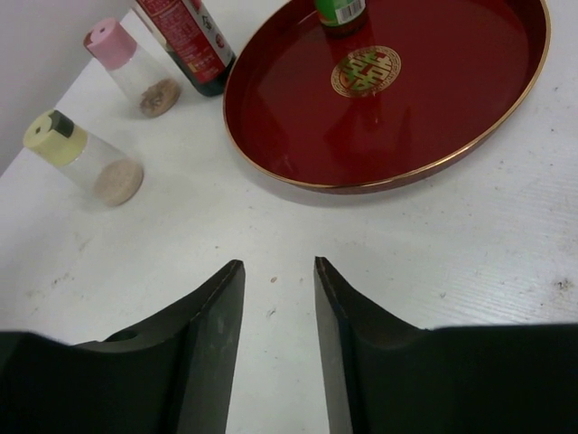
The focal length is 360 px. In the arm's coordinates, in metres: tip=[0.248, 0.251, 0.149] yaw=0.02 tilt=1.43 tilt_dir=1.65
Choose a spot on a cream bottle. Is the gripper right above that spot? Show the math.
Cream bottle: pixel (81, 159)
Spot straight below the gripper: (353, 334)
Offset right in the image ≈ -0.243 m
Offset up in the image ≈ 0.179 m
Image right, in the arm's axes = (cos(yaw), sin(yaw)) = (cos(0.02), sin(0.02)) = (1.000, 0.020)
Image up, in the arm's axes = (-sin(yaw), cos(yaw)) = (-0.020, 1.000)
Move = offset right × image right + offset up × image up = -0.243 × (1.000, 0.020) + 0.179 × (-0.020, 1.000) = (-0.247, 0.174) m
New position = tip + move = (0.248, 0.251) + (-0.247, 0.174) = (0.001, 0.425) m
Length of the move = √((-0.247)² + 0.174²) = 0.302 m
Lined up (within 0.02 m)? 0.302 ≥ 0.02, so no
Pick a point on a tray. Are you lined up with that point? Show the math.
Tray: pixel (388, 99)
Spot straight below the gripper: (353, 334)
Offset right in the image ≈ 0.057 m
Offset up in the image ≈ 0.204 m
Image right, in the arm's axes = (cos(yaw), sin(yaw)) = (cos(0.02), sin(0.02)) = (1.000, 0.020)
Image up, in the arm's axes = (-sin(yaw), cos(yaw)) = (-0.020, 1.000)
Move = offset right × image right + offset up × image up = 0.057 × (1.000, 0.020) + 0.204 × (-0.020, 1.000) = (0.053, 0.205) m
New position = tip + move = (0.248, 0.251) + (0.053, 0.205) = (0.301, 0.456) m
Length of the move = √(0.053² + 0.205²) = 0.212 m
Lined up (within 0.02 m)? 0.212 ≥ 0.02, so no
